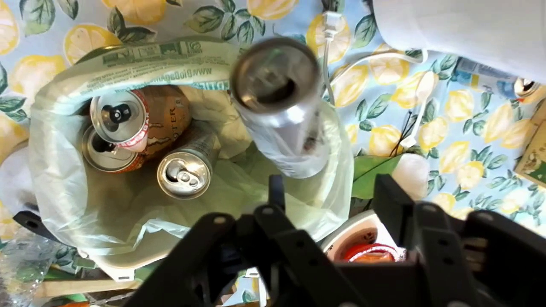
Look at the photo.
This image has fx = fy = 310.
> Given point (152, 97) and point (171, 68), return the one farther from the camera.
point (152, 97)
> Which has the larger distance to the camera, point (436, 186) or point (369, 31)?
point (436, 186)
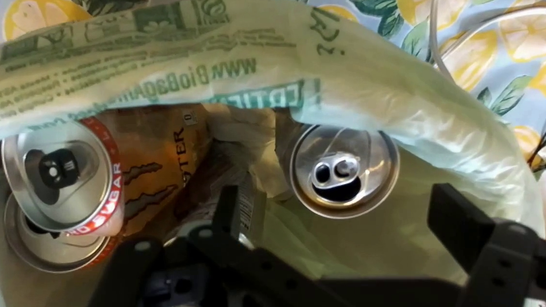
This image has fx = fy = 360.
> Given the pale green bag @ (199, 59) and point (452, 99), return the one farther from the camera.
point (452, 99)
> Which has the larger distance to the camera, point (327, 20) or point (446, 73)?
point (446, 73)
